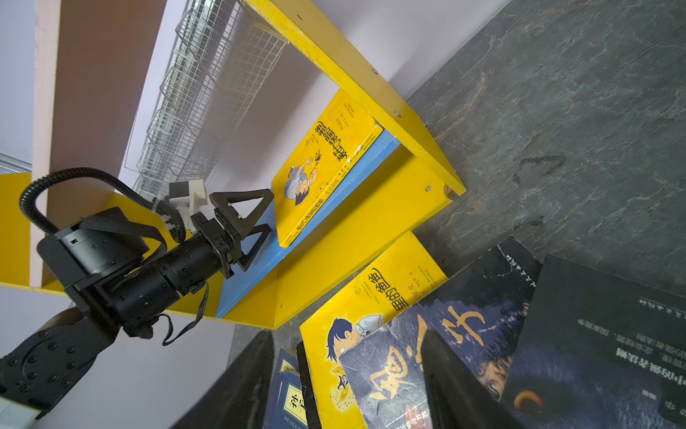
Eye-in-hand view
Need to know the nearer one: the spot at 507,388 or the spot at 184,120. Of the two, the spot at 507,388 and the spot at 184,120, the one nearest the camera is the spot at 507,388.
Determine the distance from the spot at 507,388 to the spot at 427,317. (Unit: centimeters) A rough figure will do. distance from the spot at 507,388 to the spot at 427,317 is roughly 7 centimetres
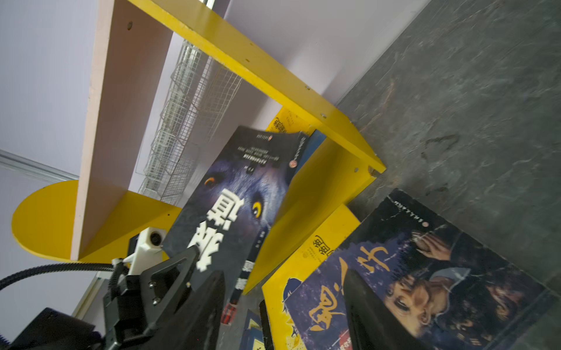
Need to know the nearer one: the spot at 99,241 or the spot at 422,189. Of the two, the spot at 99,241 and the spot at 422,189, the one nearest the camera is the spot at 422,189.
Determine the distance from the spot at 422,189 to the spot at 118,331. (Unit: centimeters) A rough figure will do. distance from the spot at 422,189 to the spot at 118,331 is roughly 38 centimetres
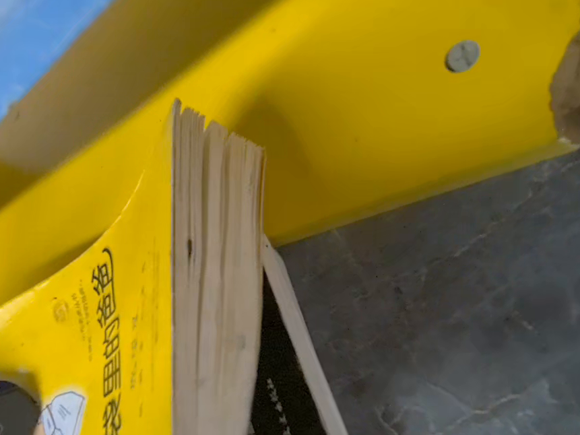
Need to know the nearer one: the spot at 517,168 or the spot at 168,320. Of the two, the spot at 517,168 and the spot at 168,320, the one nearest the camera is the spot at 168,320.
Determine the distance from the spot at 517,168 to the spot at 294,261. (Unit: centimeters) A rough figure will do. distance from the spot at 517,168 to the spot at 294,261 is roughly 8 centimetres
